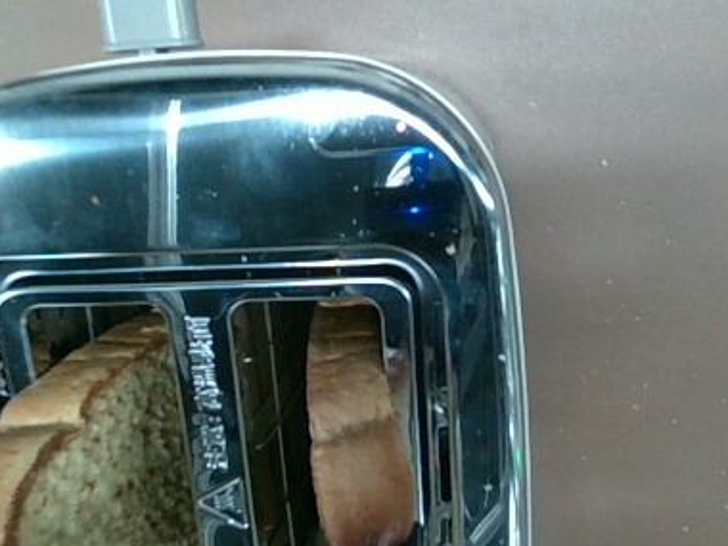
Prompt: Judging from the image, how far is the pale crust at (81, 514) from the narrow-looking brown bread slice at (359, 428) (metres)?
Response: approx. 0.073 m

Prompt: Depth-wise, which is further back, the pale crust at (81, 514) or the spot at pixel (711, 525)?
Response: the spot at pixel (711, 525)

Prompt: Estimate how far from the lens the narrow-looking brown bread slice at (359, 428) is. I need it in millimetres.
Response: approx. 156 mm

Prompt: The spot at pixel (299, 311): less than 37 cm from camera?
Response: yep

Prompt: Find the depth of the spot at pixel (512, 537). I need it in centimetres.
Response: approx. 18.8 cm

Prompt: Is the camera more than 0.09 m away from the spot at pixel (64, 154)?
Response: yep

